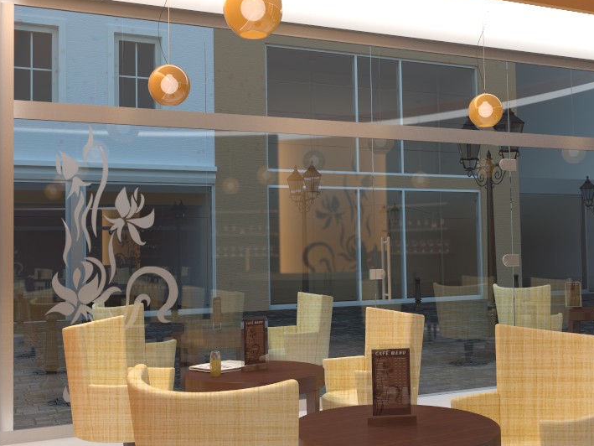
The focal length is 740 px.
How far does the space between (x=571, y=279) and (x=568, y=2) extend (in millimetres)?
2919

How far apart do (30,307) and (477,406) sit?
3.67 metres

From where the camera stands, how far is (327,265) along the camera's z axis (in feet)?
22.5

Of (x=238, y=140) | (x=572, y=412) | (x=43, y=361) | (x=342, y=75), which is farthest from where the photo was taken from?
(x=342, y=75)

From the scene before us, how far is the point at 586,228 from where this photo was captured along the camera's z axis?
810 cm

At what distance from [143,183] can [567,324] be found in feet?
15.6

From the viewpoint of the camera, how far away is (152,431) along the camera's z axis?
92.4 inches

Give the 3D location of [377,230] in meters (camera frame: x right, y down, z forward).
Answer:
(0.77, 0.07, 7.07)

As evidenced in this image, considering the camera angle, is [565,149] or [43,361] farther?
[565,149]

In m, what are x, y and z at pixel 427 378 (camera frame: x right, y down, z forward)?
(1.28, 1.52, 7.21)

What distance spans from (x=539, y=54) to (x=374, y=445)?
622cm

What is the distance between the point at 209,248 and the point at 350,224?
1.38 metres

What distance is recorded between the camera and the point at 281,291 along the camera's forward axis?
666 centimetres

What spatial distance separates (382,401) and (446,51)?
5.15m

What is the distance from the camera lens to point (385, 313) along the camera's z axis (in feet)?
17.1

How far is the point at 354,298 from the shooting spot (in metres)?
6.94

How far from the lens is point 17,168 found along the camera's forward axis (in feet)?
19.2

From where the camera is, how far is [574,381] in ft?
11.8

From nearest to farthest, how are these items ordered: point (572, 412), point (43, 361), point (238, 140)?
point (572, 412)
point (43, 361)
point (238, 140)

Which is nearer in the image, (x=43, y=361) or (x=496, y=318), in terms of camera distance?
(x=43, y=361)

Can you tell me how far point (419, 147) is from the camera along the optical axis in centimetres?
730

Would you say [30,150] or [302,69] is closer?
[30,150]

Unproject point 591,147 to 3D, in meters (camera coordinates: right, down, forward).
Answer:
(3.28, -0.84, 8.16)
